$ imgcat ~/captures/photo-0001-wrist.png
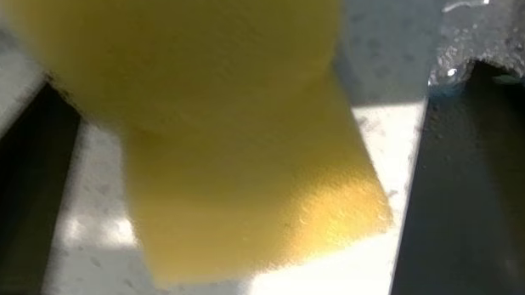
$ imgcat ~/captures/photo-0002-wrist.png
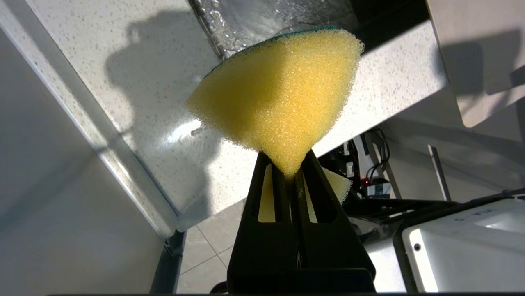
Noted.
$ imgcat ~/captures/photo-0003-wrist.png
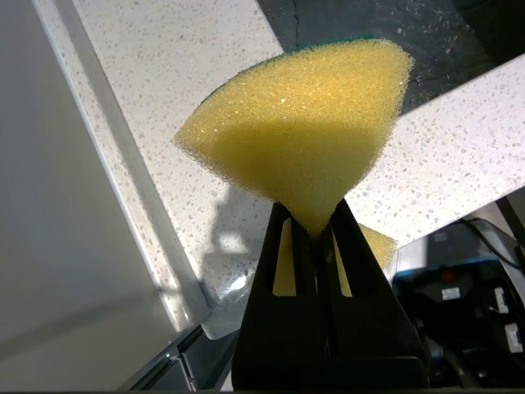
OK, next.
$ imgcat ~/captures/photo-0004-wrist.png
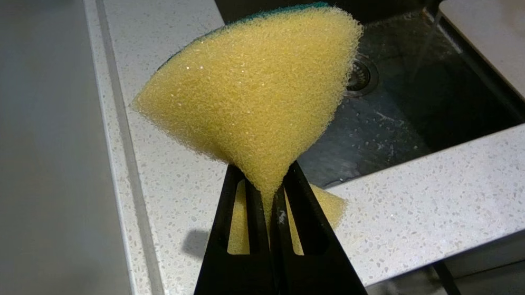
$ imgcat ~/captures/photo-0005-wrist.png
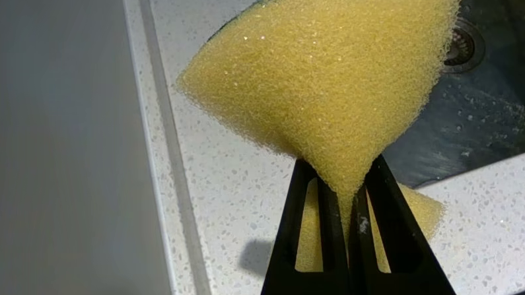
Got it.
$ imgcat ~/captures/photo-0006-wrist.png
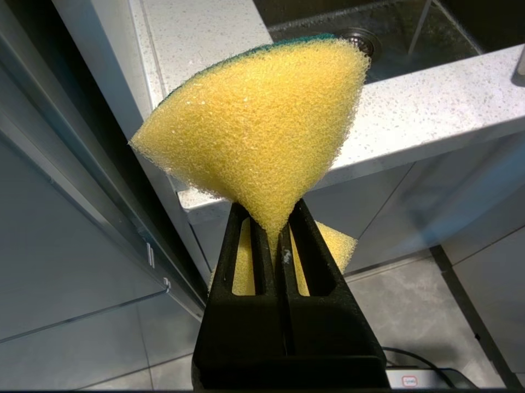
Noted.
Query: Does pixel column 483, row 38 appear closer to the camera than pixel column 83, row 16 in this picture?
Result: Nope
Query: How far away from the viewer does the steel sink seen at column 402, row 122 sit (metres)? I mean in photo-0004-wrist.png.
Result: 0.659 meters
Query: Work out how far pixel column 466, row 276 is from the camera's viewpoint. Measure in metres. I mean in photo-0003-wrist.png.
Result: 0.925 meters
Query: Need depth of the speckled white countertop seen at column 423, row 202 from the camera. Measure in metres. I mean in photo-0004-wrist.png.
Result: 0.348 meters
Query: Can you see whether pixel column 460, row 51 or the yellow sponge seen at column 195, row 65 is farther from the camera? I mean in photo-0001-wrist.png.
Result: Pixel column 460, row 51
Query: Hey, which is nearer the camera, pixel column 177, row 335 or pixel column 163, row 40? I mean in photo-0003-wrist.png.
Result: Pixel column 177, row 335
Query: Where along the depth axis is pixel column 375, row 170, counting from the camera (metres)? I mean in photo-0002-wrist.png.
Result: 1.189 meters
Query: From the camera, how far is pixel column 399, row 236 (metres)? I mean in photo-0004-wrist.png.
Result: 0.330 meters
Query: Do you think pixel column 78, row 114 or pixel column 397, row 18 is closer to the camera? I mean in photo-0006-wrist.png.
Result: Pixel column 78, row 114
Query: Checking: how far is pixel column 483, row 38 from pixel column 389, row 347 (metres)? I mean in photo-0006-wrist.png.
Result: 0.750 meters
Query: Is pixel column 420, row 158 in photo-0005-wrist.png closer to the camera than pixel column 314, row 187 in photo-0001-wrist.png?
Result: Nope
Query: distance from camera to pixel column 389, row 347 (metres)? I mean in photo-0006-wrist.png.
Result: 0.939 meters
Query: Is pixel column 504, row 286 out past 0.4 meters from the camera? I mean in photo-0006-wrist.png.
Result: Yep
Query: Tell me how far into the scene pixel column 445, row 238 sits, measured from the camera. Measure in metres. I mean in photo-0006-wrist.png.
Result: 1.023 meters
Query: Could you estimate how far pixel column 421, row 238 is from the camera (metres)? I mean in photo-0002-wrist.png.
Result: 0.410 meters
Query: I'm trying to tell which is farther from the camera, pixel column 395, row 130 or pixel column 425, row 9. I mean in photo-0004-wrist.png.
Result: Pixel column 425, row 9
